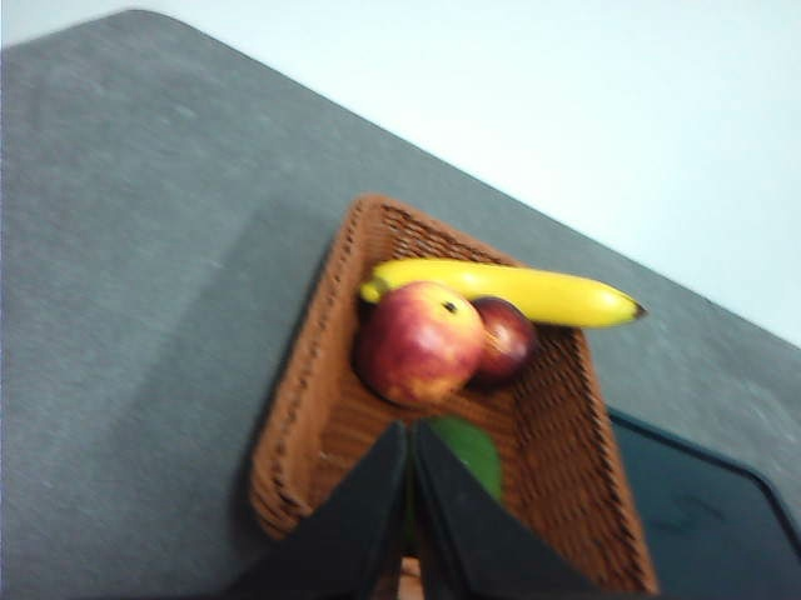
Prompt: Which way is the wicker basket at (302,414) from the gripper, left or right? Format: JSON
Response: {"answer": "left"}

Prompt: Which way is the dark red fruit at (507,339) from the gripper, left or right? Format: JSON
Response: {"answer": "right"}

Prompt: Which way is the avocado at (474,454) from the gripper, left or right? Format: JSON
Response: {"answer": "right"}

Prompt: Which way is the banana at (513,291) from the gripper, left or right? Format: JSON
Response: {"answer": "right"}

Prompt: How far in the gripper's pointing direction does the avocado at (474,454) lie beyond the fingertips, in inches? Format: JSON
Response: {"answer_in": 4.7}

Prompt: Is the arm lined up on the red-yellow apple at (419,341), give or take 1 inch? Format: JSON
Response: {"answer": false}

